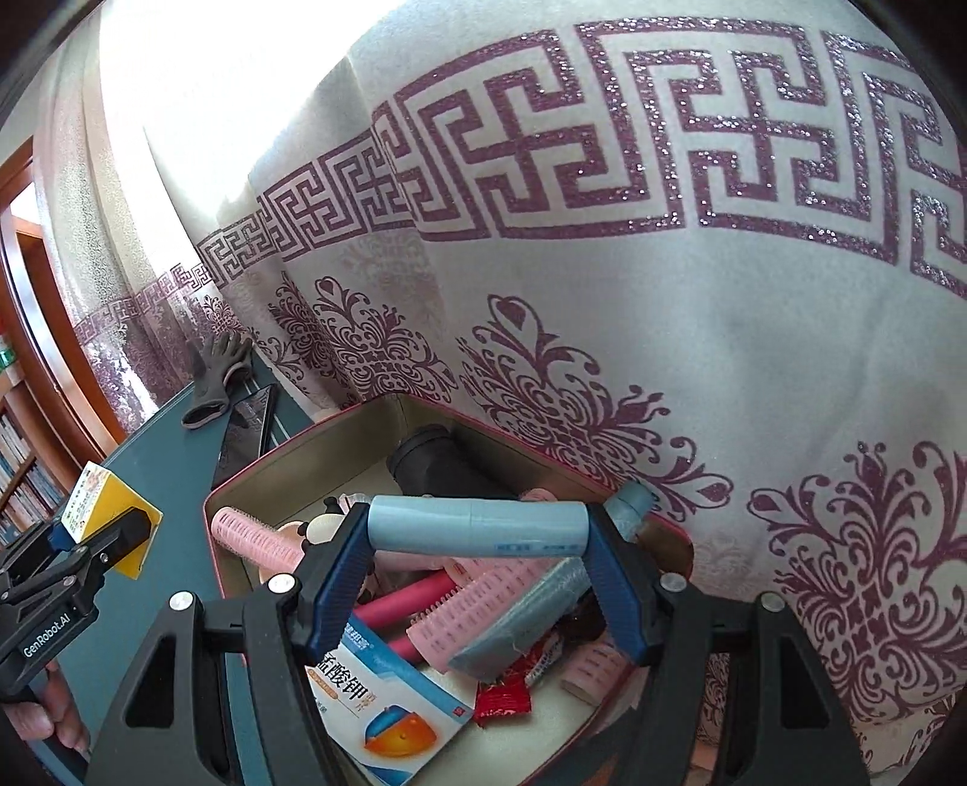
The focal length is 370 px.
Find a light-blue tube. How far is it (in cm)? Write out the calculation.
Pixel: (417, 525)
Edges: (477, 556), (479, 499)
Span in the image = √((479 - 477)² + (556 - 499)²) = 57 px
Real span ≈ 1.8 cm
Distance = focal length · real span / span in the image = 370 · 1.8 / 57 = 11.7 cm
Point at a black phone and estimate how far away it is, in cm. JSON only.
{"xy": [249, 418], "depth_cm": 39.3}
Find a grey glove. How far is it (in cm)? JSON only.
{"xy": [226, 353], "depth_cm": 51.8}
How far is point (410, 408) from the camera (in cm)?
28.4
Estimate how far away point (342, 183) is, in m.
0.150
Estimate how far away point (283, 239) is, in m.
0.192
